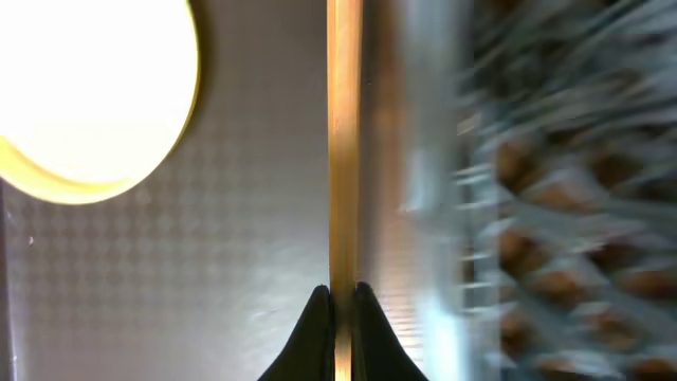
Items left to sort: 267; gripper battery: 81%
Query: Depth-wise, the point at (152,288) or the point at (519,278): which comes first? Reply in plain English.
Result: It's the point at (519,278).
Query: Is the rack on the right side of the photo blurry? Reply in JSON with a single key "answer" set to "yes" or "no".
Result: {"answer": "yes"}
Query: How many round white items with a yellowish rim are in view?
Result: One
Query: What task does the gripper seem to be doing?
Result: Holding a thin wooden stick
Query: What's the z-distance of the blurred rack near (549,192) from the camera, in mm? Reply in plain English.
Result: 218 mm, roughly.
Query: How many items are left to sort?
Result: 267 items
